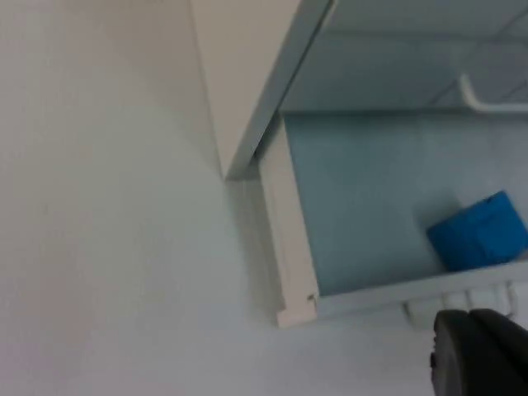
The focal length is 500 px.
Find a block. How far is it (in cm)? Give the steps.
Pixel: (478, 233)
Edges: (464, 208), (493, 264)
Size in pixels = √((493 - 464)² + (264 - 208)²) = 63 px
Physical size ≈ 4.9 cm
Distance from the camera = focal length · physical size / size in pixels = 500 · 4.9 / 63 = 38.9 cm
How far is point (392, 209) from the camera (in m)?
0.453
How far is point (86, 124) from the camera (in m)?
0.404
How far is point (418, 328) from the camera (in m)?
0.419
